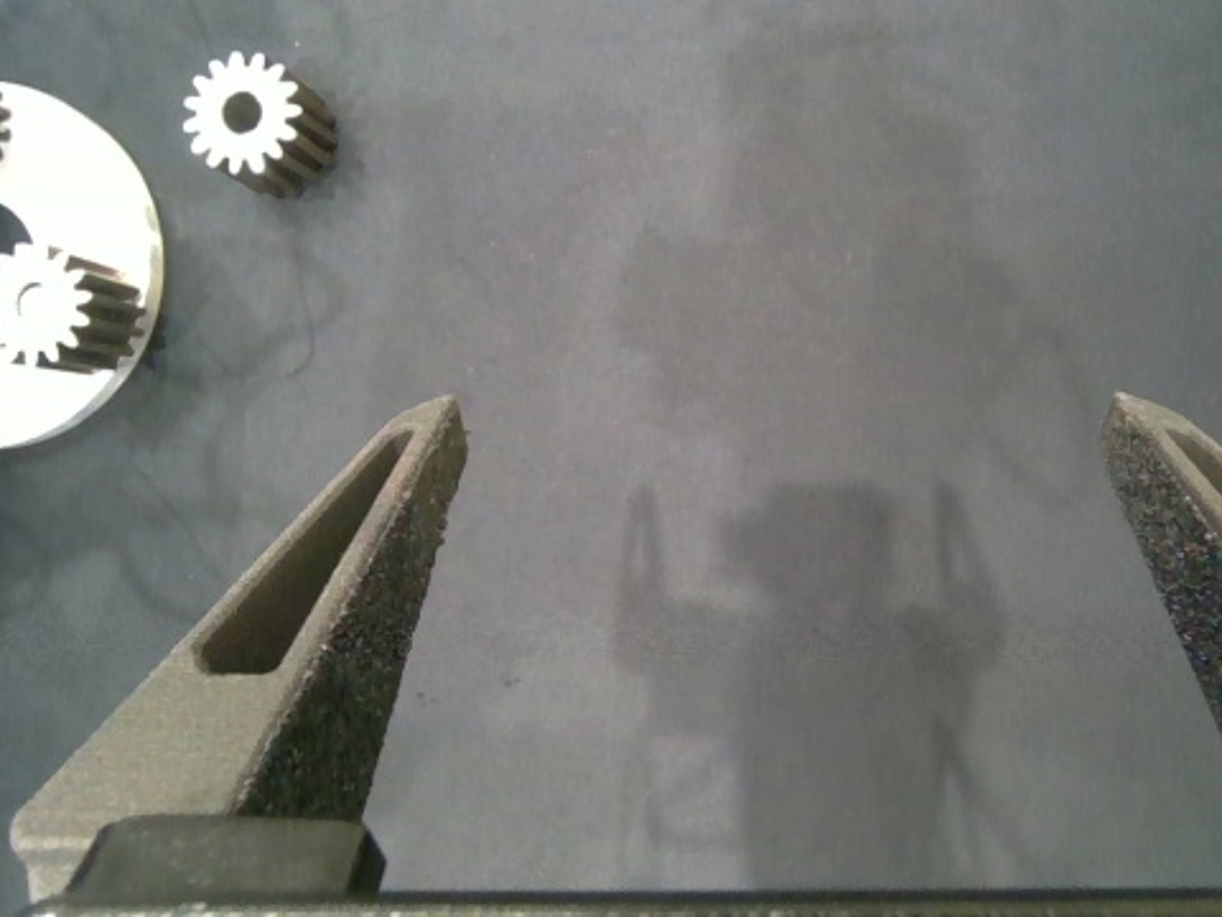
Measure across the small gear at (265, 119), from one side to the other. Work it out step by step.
Real size ≈ 4.2 cm
Opposite edges: (216, 169), (302, 83)
Apparent size = sqrt((302 - 216)^2 + (169 - 83)^2) = 122 px
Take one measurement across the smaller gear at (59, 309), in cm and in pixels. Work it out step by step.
Real size ≈ 3.9 cm
Opposite edges: (41, 366), (77, 258)
Apparent size = sqrt((77 - 41)^2 + (366 - 258)^2) = 114 px
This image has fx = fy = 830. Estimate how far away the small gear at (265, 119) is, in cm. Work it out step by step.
Depth = focal length * real size / apparent size = 830 * 4.2 / 122 = 28.6 cm
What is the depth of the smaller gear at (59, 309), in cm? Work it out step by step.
Depth = focal length * real size / apparent size = 830 * 3.9 / 114 = 28.4 cm
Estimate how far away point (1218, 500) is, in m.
0.098
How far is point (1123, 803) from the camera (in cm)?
27.6
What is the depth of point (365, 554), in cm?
9.2
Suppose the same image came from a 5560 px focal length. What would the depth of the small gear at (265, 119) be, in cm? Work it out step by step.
Depth = focal length * real size / apparent size = 5560 * 4.2 / 122 = 191.4 cm
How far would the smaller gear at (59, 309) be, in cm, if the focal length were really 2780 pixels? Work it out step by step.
Depth = focal length * real size / apparent size = 2780 * 3.9 / 114 = 95.1 cm
